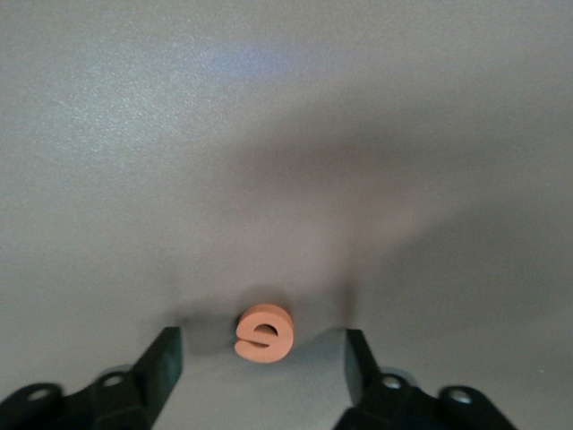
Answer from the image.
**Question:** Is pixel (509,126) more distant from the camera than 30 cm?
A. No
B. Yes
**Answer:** A. No

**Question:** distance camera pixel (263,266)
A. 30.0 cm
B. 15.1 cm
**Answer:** B. 15.1 cm

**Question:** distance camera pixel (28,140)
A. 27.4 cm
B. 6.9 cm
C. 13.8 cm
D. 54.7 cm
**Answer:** C. 13.8 cm

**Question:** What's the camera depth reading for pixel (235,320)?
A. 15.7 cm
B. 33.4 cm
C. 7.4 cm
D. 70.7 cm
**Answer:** A. 15.7 cm

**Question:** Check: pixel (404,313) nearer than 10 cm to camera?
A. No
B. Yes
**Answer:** A. No

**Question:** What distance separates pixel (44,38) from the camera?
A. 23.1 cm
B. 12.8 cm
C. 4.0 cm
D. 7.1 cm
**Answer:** B. 12.8 cm

